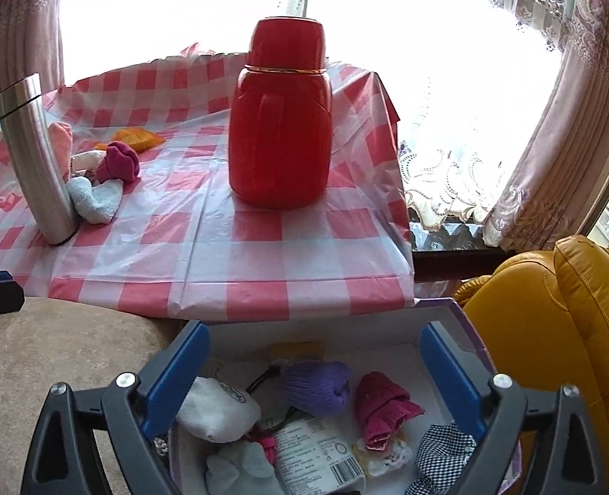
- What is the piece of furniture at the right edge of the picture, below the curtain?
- A yellow-brown leather seat
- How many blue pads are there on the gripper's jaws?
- Two
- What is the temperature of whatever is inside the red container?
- The photo can't show the temperature of anything inside it, so I can't tell.
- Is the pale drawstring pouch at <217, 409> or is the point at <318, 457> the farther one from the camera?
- The point at <318, 457>
